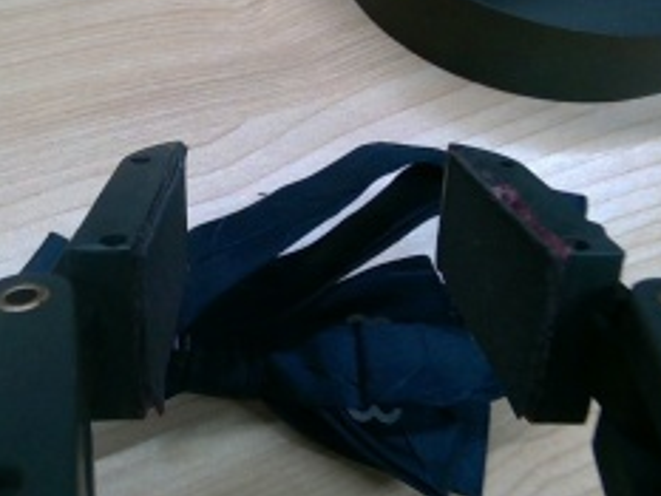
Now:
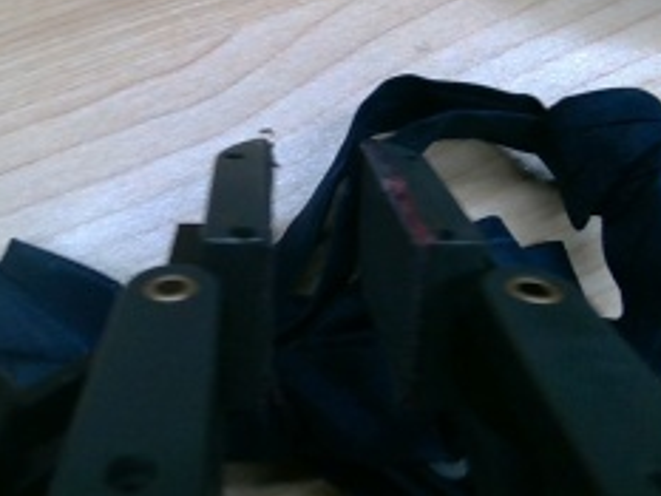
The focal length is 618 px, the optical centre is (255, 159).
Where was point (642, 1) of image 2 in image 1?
[532, 121]
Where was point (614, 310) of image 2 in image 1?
hidden
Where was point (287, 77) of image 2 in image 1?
[280, 157]
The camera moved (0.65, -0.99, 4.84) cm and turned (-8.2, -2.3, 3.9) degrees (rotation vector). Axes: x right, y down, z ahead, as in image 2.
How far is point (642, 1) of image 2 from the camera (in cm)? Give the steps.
Same point in image 1: (532, 121)
Lens distortion: small
Without the rotation = (532, 121) rotated by (8.2, 2.3, -3.9) degrees = (562, 9)
Shift in x = 562 - 642 = -80 px
Pixels from centre = 562 - 255 = 307 px
Depth = (focal length * move right - pixels from centre * move ahead) / shift = (618 * 0.65 - 307 * 4.84) / (-80) = (401.7 - 1485.88) / (-80) = -1084.18 / (-80) = 13.6 cm
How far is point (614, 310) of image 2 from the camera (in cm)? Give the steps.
Same point in image 1: hidden, so can't triangulate
Estimated depth: about 9.2 cm
